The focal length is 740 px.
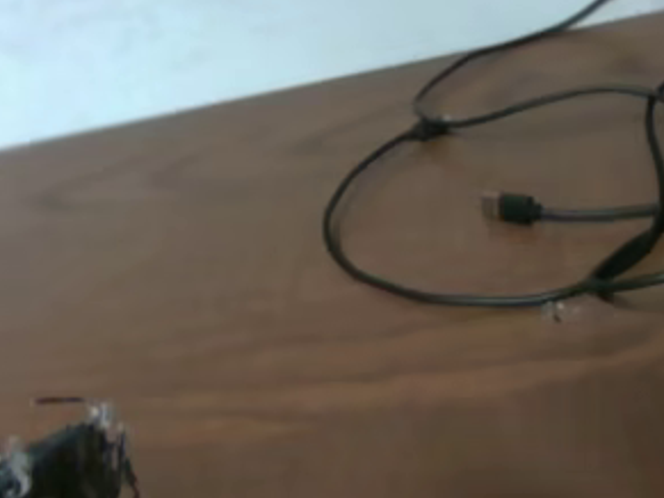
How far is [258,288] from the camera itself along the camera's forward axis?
1.333 feet

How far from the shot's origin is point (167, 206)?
0.510 meters

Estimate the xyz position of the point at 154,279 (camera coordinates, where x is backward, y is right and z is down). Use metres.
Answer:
(-0.444, -0.098, 0.017)

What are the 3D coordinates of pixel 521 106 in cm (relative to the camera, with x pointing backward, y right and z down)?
(-47.6, 12.6, -9.5)

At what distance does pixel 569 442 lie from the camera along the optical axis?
0.877 ft

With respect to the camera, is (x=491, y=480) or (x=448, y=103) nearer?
(x=491, y=480)

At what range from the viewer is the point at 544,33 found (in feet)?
1.801

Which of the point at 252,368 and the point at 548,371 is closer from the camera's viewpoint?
the point at 548,371

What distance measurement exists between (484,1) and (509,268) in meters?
0.275

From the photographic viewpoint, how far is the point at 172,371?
1.231 ft

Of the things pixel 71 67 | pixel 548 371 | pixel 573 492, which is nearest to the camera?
pixel 573 492

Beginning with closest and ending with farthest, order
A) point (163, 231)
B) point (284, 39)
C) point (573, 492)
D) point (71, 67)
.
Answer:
point (573, 492), point (163, 231), point (284, 39), point (71, 67)

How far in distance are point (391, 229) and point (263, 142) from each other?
0.170 meters

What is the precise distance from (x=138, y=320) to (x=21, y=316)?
0.267ft

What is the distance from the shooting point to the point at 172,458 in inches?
12.99

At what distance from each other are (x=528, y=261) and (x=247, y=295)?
148 mm

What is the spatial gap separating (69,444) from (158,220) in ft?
1.363

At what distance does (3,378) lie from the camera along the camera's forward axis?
1.361ft

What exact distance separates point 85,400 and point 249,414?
0.300 ft

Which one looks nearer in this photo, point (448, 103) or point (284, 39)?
point (448, 103)

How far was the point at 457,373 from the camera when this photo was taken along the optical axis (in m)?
0.312

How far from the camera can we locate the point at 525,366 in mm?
303

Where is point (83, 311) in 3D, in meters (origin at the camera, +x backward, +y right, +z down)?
(-0.441, -0.135, 0.034)
